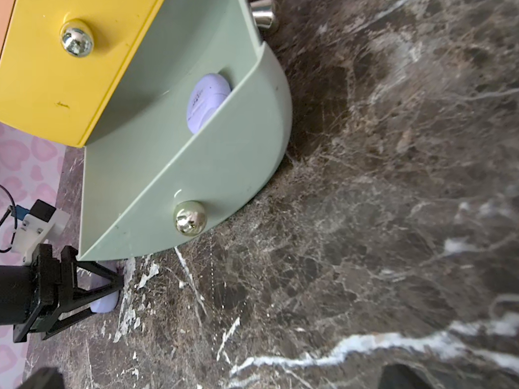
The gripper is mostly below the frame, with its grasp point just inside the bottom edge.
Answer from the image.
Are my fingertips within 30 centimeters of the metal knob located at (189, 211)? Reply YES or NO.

YES

